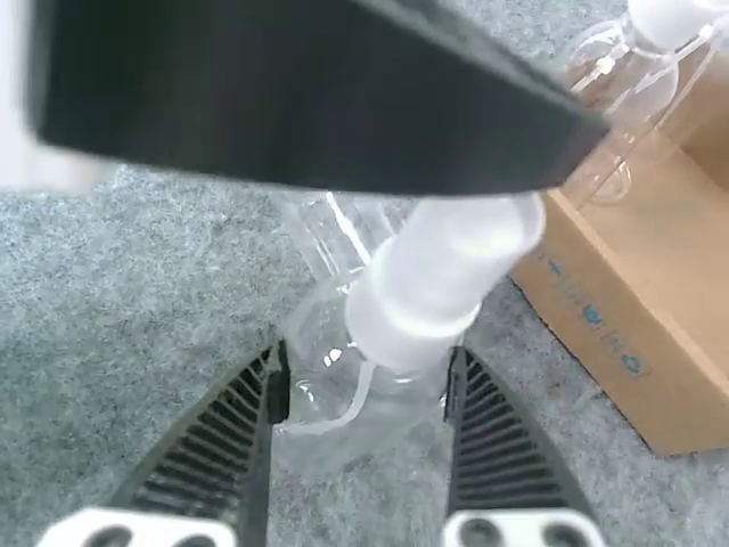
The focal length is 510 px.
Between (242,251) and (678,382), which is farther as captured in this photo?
(242,251)

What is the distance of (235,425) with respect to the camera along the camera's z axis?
0.099m

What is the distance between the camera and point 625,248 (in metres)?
0.264

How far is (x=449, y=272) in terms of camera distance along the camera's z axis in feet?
0.311

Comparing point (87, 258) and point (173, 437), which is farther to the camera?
point (87, 258)

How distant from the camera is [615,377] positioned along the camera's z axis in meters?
0.207

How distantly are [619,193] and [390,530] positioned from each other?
0.210m

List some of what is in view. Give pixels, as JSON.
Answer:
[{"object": "clear bottle", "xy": [365, 393]}]

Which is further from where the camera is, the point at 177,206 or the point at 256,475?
the point at 177,206

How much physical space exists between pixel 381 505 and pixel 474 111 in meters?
0.157

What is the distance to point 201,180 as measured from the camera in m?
0.231

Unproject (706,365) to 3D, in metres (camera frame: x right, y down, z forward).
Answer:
(0.109, 0.030, 0.170)

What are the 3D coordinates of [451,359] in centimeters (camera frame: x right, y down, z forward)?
(1.9, 2.1, 12.8)

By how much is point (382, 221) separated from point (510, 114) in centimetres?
17.1

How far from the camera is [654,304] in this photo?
6.96 inches

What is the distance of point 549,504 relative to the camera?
3.25 inches

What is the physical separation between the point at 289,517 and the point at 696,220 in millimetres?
258

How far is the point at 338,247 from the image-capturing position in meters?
0.228
